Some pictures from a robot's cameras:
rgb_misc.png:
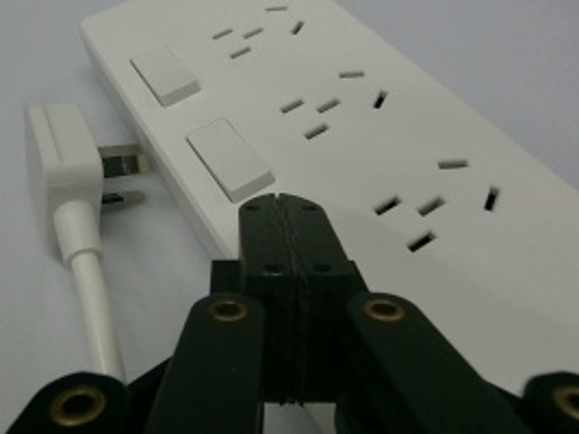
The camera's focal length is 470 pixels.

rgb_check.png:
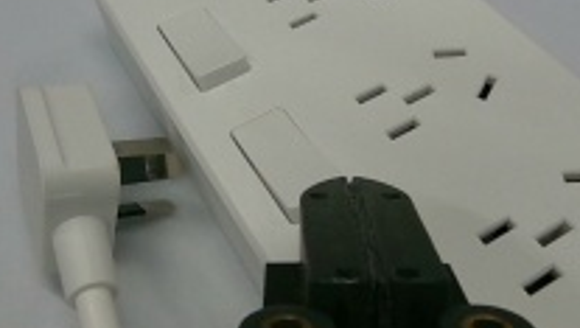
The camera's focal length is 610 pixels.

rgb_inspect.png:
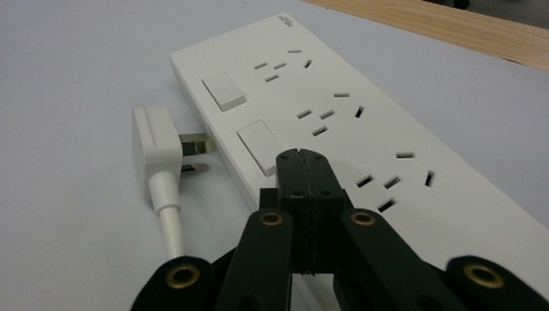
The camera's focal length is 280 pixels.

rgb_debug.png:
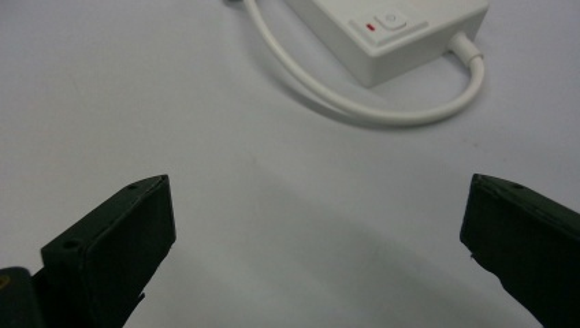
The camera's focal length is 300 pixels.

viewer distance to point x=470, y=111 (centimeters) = 17.0
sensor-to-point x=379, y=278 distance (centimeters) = 12.9
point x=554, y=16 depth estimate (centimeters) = 20.5
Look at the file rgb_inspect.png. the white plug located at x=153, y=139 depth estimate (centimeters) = 12.1
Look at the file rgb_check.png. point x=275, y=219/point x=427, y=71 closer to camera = point x=275, y=219
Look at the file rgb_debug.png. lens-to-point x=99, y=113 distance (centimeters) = 19.4
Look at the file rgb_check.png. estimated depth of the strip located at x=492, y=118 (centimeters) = 13.7
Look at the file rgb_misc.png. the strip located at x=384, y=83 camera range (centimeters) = 15.1
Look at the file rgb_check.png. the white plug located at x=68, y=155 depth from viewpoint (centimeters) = 12.8
